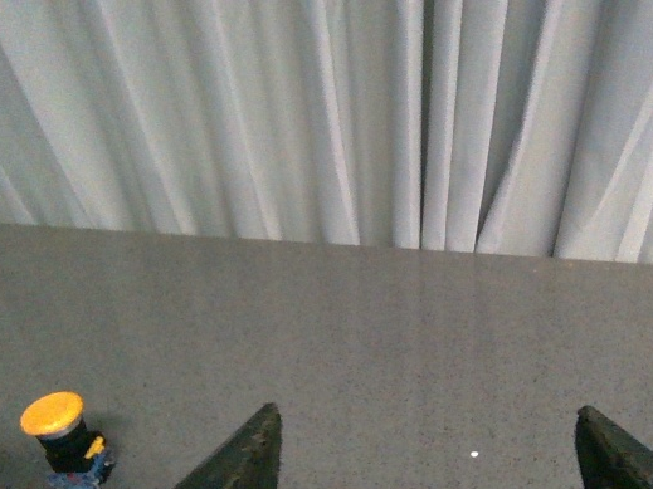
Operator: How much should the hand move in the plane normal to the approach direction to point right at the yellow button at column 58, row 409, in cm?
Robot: Go 23.5 centimetres to the left and 16.1 centimetres down.
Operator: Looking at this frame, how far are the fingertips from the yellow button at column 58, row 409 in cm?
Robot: Around 33.9 centimetres to the yellow button at column 58, row 409.
